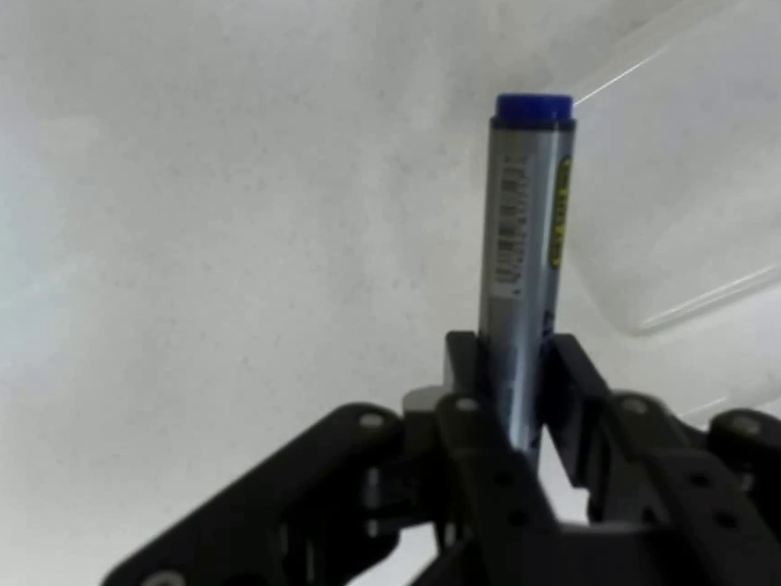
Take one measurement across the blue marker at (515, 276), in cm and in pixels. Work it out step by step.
True span: about 1.7 cm
Edges: (482, 273), (557, 280)
Span in the image = sqrt((557 - 482)^2 + (280 - 273)^2) = 75 px
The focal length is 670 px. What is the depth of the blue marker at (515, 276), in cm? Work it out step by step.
Depth = focal length * true span / span in the image = 670 * 1.7 / 75 = 15.2 cm
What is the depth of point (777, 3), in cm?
24.3
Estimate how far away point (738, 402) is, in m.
0.294
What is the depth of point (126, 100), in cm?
33.7
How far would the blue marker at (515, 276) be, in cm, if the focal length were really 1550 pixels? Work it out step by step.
Depth = focal length * true span / span in the image = 1550 * 1.7 / 75 = 35.1 cm
